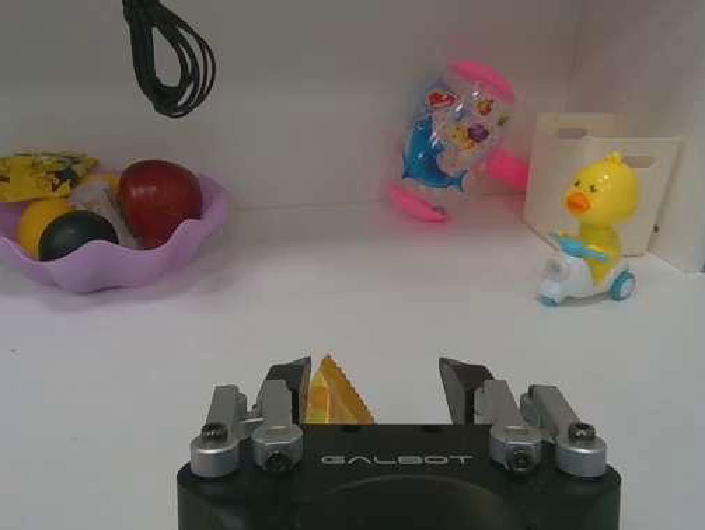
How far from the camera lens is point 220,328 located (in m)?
0.413

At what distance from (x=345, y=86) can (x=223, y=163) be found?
16.0 centimetres

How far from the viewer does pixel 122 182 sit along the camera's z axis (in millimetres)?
491

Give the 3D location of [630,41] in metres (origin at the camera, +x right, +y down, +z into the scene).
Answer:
(0.289, -0.233, 0.561)

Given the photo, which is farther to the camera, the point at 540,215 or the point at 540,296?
the point at 540,215

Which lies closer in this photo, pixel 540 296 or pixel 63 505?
pixel 63 505

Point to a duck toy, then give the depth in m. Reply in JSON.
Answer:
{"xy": [587, 240], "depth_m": 0.446}

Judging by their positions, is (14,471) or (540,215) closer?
(14,471)

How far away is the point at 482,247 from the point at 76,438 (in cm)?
40.1

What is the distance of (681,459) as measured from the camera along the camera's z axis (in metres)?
0.310

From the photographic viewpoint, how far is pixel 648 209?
0.528m

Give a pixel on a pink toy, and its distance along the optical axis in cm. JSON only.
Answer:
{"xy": [457, 135], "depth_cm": 55.0}

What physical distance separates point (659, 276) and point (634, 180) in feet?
0.444

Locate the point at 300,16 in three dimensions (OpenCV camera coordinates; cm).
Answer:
(-5.3, -25.6, 55.5)

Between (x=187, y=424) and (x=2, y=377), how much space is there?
0.136 meters

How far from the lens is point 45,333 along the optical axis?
400mm

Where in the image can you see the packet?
(334, 394)

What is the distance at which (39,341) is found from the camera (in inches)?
15.39

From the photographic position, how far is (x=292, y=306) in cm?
44.7

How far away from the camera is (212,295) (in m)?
0.459
